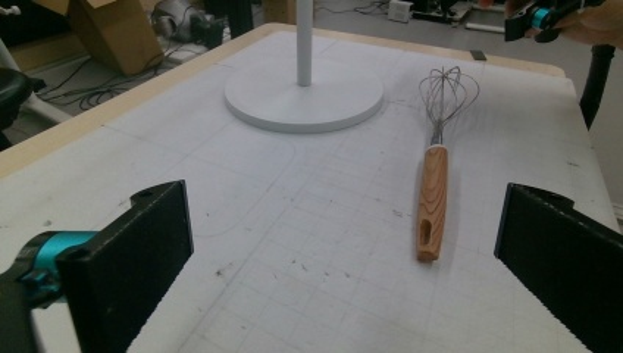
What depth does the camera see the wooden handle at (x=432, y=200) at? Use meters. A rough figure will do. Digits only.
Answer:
0.25
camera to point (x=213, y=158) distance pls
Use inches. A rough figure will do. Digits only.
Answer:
13
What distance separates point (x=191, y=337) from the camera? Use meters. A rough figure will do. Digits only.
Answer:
0.19
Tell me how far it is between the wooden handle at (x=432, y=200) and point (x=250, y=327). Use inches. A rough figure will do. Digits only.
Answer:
6
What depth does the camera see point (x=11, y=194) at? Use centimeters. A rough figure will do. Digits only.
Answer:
28
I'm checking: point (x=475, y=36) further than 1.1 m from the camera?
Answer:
Yes.
